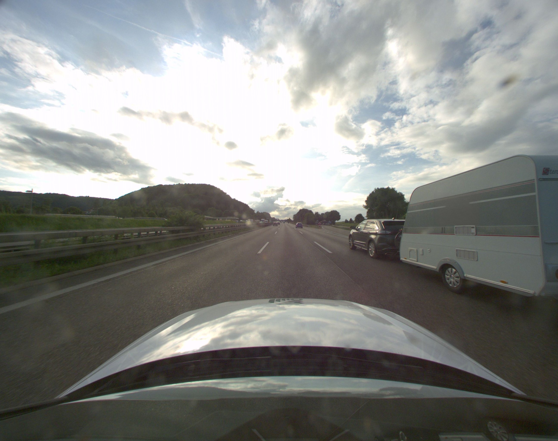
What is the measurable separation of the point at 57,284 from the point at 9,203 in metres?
85.8

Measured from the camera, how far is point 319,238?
18764 mm

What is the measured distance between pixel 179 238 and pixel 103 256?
4.83m

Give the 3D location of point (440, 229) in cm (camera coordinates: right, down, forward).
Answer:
(358, 23, 474)

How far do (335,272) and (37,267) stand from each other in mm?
8481

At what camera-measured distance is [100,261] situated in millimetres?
7195

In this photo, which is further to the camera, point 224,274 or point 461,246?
point 224,274

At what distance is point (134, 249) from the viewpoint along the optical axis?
1000cm

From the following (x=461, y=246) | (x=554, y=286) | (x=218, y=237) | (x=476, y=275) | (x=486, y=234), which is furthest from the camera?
(x=218, y=237)

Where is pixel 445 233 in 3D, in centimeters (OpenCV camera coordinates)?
(357, 31, 459)

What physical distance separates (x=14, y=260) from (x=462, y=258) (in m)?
10.2

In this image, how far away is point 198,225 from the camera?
15.5 m

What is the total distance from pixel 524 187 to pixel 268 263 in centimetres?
652

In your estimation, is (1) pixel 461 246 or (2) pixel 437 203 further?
(2) pixel 437 203

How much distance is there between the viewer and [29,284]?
5056 millimetres

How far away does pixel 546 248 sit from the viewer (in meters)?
2.82

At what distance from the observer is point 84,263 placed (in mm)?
6858

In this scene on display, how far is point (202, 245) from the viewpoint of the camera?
13.7 metres

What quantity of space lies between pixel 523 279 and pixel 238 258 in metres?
8.05

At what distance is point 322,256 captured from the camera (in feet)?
30.1

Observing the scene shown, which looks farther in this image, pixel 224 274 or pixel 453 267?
pixel 224 274

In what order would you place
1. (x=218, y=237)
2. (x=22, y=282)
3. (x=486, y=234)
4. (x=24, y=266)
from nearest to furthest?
(x=486, y=234), (x=22, y=282), (x=24, y=266), (x=218, y=237)

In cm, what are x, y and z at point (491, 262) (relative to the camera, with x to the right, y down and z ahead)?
(355, 73, 355)
